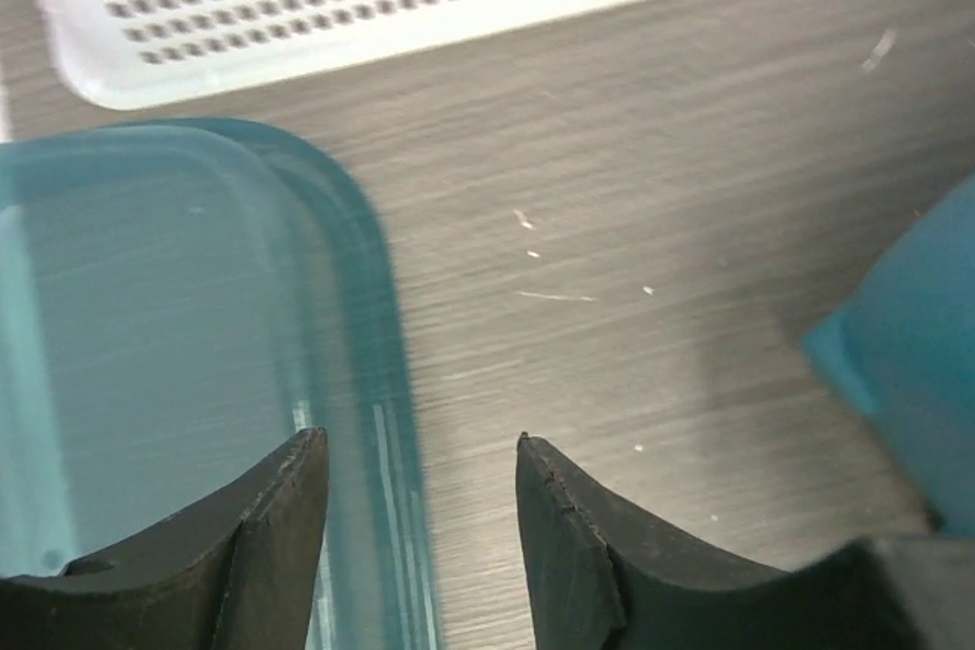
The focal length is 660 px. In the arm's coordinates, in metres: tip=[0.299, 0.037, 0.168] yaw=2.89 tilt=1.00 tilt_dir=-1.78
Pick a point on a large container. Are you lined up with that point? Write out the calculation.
Large container: at (942, 352)
Going straight down, the gripper lands at: (449, 448)
Gap right in the image ≈ 0.145 m
Gap up in the image ≈ 0.026 m
Image right, in the arm's axes = (cos(yaw), sin(yaw)) = (cos(2.89), sin(2.89)) = (-0.969, 0.249)
Image up, in the arm's axes = (-sin(yaw), cos(yaw)) = (-0.249, -0.969)
Move = gap right × image right + gap up × image up = 0.145 × (-0.969, 0.249) + 0.026 × (-0.249, -0.969) = (-0.147, 0.011) m
Goal = tip + move = (0.299, 0.037) + (-0.147, 0.011) = (0.152, 0.048) m
Length of the move = √((-0.147)² + 0.011²) = 0.147 m
Lined up (within 0.02 m)? 0.147 ≥ 0.02, so no
